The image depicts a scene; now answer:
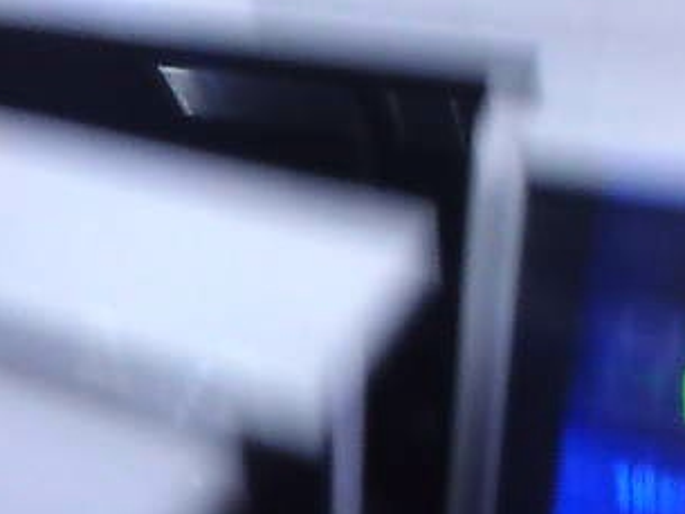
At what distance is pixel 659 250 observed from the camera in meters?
0.130

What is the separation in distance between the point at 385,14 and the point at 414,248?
5.9cm

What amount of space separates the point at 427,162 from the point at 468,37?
0.022 m

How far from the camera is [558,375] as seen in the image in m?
0.145

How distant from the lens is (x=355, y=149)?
0.564ft

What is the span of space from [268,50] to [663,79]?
6.3cm

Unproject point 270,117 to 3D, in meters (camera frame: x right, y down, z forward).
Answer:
(-0.012, -0.024, 0.174)

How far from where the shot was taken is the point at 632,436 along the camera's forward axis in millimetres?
146

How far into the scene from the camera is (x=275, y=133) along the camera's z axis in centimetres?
17.6

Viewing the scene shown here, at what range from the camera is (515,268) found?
13.8 centimetres

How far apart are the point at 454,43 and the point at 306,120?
1.15 inches

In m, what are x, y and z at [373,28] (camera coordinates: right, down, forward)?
(0.005, -0.037, 0.163)

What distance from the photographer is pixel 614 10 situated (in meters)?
0.172

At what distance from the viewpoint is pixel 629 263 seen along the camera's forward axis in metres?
0.133

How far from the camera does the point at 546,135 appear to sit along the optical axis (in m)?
0.132

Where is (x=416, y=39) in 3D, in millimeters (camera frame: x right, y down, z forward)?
(12, -34, 160)
